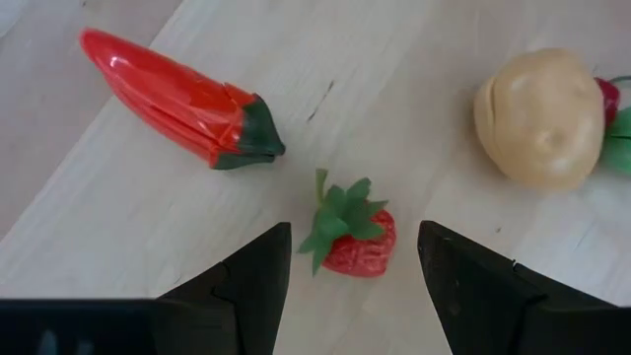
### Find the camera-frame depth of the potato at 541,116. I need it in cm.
It's 11.5 cm away.

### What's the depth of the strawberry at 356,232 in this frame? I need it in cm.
It's roughly 11.0 cm from the lens.

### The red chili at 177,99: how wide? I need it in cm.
Best guess: 2.5 cm.

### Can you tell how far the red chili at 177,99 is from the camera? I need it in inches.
It's roughly 4.1 in from the lens.

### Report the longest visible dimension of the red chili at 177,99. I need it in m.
Somewhere around 0.065 m.

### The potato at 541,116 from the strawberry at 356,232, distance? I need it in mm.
My estimate is 80 mm.

